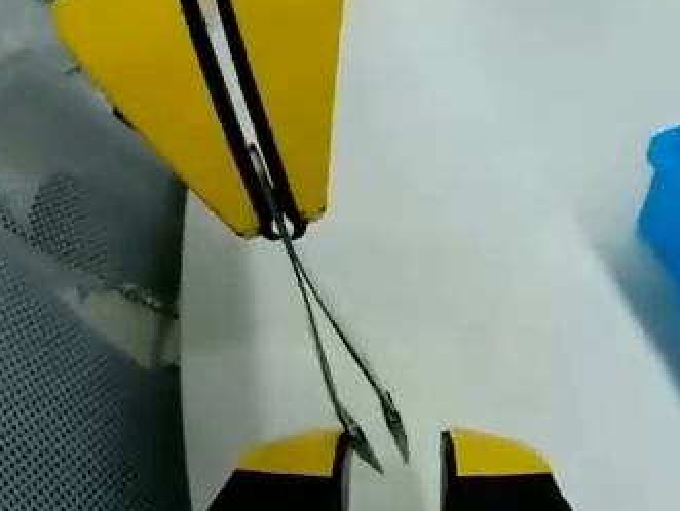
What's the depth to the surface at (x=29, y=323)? 19.8 centimetres
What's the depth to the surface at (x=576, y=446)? 13.7 centimetres
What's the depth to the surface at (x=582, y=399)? 14.6 centimetres
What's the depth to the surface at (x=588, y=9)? 30.4 centimetres
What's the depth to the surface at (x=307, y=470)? 8.4 centimetres
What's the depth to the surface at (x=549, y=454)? 13.9 centimetres
